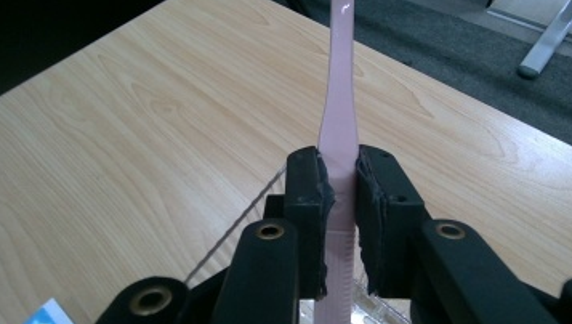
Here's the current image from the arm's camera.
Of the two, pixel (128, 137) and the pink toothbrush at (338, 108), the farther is pixel (128, 137).
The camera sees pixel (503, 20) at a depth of 49.3 in.
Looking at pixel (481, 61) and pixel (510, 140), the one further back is pixel (481, 61).
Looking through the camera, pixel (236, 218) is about 11.3 in away.
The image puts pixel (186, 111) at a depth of 14.1 in.
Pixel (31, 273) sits 11.1 in from the camera.
